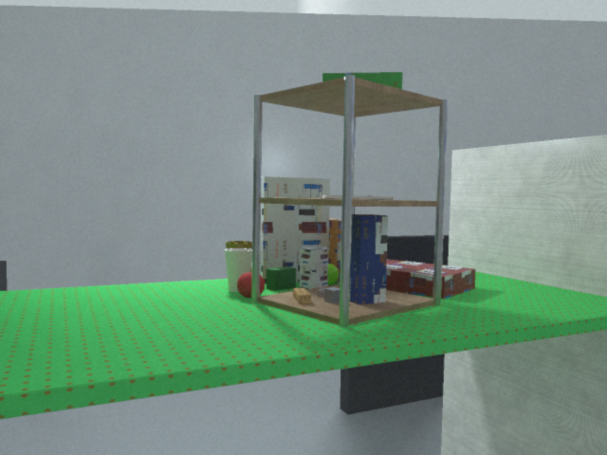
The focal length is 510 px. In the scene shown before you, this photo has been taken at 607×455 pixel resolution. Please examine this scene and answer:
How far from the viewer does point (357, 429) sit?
7.736 feet

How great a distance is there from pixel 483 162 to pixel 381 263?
766 millimetres

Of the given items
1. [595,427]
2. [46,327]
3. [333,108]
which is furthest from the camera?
[595,427]

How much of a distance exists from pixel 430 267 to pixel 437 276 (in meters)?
0.230

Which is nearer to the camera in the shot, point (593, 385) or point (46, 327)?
point (46, 327)

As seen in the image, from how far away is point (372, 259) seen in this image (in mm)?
1101

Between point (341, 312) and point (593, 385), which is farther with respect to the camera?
point (593, 385)

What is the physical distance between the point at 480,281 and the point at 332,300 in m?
0.626

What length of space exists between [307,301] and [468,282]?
1.622 feet

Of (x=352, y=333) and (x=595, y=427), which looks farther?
(x=595, y=427)

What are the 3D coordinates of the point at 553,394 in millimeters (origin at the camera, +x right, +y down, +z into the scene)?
(708, 475, 1452)

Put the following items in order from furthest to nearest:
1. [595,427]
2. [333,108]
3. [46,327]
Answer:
[595,427] → [333,108] → [46,327]

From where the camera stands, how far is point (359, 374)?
253.0 cm

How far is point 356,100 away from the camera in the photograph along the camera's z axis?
1.095 m

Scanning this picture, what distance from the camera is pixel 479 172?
5.573ft

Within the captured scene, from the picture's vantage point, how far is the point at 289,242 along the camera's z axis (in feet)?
4.678

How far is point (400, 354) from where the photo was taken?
859 mm

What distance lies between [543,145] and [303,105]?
752 mm

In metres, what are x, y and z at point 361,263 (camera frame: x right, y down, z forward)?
(0.124, 0.078, 1.090)

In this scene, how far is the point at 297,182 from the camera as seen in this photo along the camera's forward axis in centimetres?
142.1

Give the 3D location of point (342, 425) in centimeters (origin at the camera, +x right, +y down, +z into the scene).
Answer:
(18.5, 92.8, 240.4)

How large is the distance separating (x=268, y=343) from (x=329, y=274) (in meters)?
0.558

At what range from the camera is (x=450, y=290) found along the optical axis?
4.134 feet
